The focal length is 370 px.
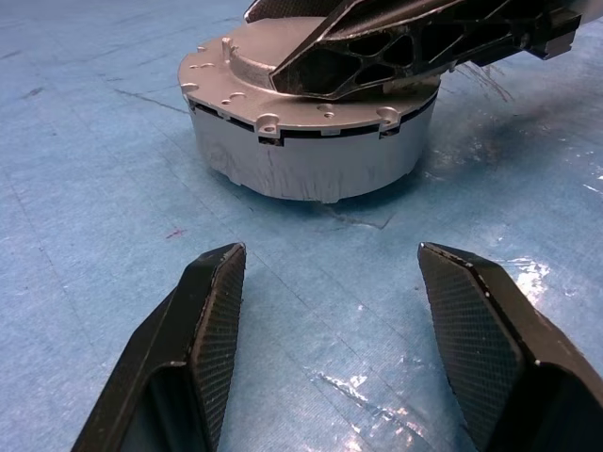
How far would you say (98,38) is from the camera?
26.8 centimetres

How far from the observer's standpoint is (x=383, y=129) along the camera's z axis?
0.365 ft

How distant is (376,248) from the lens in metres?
0.124

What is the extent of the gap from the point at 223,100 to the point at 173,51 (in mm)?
162

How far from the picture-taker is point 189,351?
0.206ft

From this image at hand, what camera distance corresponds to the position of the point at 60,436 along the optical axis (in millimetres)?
85

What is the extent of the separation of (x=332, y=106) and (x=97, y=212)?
93 millimetres

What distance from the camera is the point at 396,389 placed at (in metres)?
0.092

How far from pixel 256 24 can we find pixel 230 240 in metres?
0.091

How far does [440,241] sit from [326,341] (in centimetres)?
5.4

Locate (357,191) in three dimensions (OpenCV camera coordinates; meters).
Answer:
(0.019, -0.013, 0.126)

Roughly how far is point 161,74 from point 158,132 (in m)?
0.066

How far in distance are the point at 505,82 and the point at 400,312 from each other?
0.560 ft

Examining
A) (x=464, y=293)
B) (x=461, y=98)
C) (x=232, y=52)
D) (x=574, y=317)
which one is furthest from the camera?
(x=461, y=98)

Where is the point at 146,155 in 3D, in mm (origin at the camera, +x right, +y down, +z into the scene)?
(-68, -32, 163)

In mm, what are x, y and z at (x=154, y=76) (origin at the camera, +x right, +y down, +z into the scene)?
(-87, -90, 220)

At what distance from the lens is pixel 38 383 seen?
0.307 feet

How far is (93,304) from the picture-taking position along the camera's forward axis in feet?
0.360

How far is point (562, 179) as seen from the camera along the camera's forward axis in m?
0.148

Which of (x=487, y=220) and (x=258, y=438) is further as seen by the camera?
(x=487, y=220)

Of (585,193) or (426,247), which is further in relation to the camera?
(585,193)

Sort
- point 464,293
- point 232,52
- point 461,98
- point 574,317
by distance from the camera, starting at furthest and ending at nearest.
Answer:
point 461,98 → point 232,52 → point 574,317 → point 464,293
